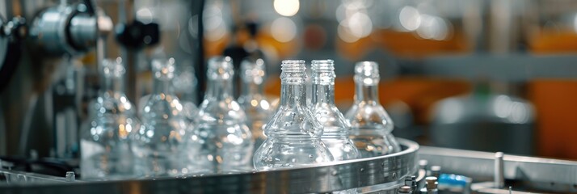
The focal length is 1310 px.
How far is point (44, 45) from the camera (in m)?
1.709
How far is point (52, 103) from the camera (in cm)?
176.2
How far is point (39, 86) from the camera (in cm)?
174.3
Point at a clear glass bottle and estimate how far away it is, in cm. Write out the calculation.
Position in the image: (109, 128)
Edge pixels: (103, 179), (115, 59)
Size in the image = √((115 - 103)² + (179 - 59)²) = 121 px
True size ≈ 15.0 cm
Depth = focal length × true size / size in the image = 1310 × 15.0 / 121 = 162.4 cm
